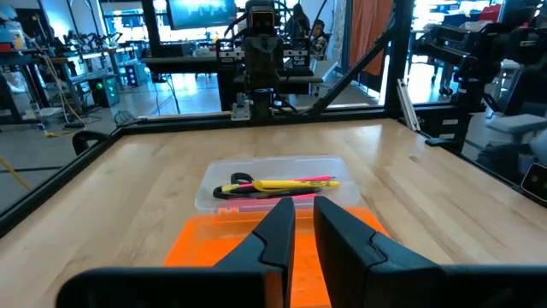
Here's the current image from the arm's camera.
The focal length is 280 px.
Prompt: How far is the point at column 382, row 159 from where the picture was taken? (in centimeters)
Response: 52.9 cm or so.

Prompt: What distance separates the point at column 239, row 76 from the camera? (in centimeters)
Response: The point at column 239, row 76 sits about 100.6 cm away.

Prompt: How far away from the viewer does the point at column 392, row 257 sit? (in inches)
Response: It's 2.3 in away.

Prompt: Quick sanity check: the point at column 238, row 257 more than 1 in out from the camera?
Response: yes

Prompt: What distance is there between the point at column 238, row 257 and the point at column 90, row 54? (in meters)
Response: It comes to 4.636 m.

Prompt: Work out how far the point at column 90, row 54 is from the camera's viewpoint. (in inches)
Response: Roughly 145.8 in.

